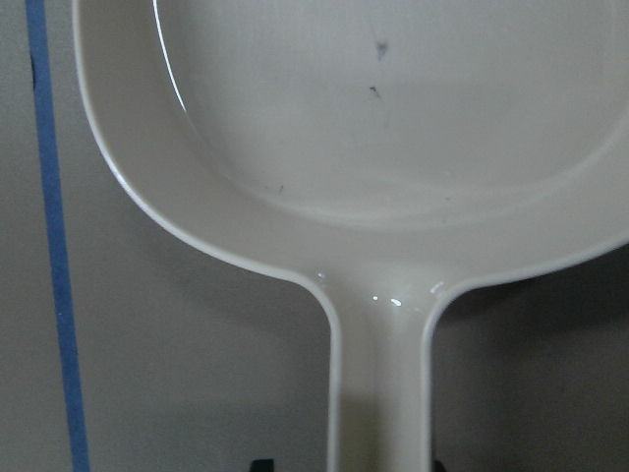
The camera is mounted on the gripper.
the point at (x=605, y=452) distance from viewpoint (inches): 7.3
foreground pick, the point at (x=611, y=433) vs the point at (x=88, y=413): point at (x=611, y=433)
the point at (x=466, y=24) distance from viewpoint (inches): 7.1
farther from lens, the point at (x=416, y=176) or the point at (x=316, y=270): point at (x=416, y=176)
